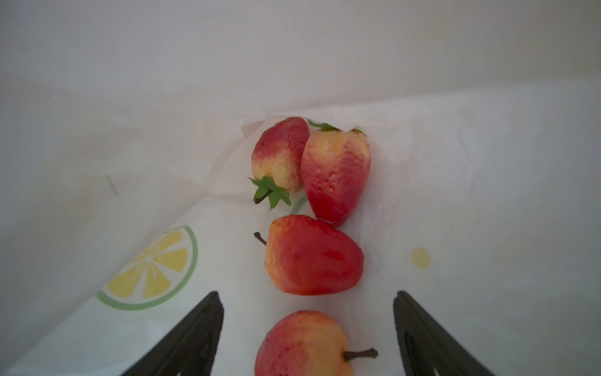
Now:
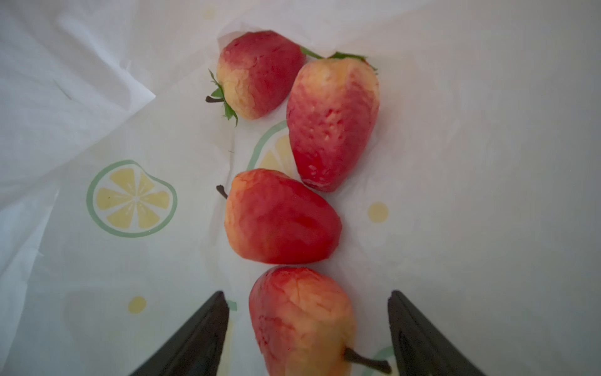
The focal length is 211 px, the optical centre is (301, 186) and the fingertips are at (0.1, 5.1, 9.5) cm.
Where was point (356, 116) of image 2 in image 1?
[351, 174]
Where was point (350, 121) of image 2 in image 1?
[347, 178]
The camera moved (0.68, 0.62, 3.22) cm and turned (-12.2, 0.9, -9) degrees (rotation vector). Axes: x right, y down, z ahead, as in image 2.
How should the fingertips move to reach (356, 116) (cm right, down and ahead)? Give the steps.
Match in image 1: (351, 174)
Lens distortion: small, but non-square pixels can throw off triangulation
Depth by eye ≈ 11.6 cm
Right of the camera ≈ 3.0 cm
Down from the camera ≈ -3.6 cm
Offset = (right, down, depth) - fingertips = (3.0, -3.6, 11.6) - (0.1, 5.1, 9.5) = (2.9, -8.7, 2.1) cm
Between the fingers? no
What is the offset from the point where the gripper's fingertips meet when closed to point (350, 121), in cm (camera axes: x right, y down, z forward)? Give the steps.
Match in image 1: (347, 178)
Lens distortion: small, but non-square pixels can throw off triangulation
Depth by eye ≈ 11.5 cm
Right of the camera ≈ 2.7 cm
Down from the camera ≈ -3.3 cm
Offset = (right, down, depth) - fingertips = (2.7, -3.3, 11.5) - (0.1, 5.1, 9.5) = (2.6, -8.4, 2.0) cm
Between the fingers? no
